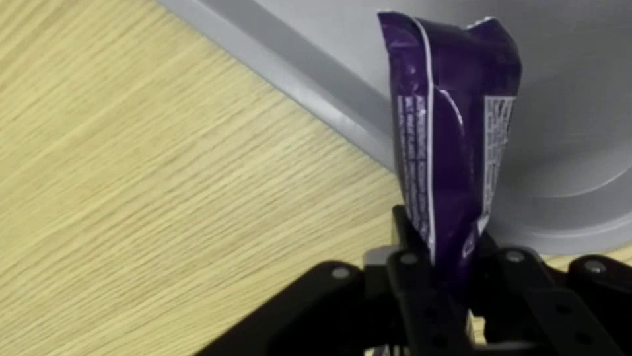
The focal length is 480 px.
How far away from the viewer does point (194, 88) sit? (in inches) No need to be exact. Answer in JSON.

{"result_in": 9}

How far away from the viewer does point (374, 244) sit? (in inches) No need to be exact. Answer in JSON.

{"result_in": 9}

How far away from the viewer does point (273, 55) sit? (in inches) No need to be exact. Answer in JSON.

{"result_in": 8}

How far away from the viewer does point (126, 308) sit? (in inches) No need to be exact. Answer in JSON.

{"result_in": 12}

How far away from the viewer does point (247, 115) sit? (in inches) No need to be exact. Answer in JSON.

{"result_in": 9}

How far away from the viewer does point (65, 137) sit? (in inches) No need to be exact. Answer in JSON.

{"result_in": 10}

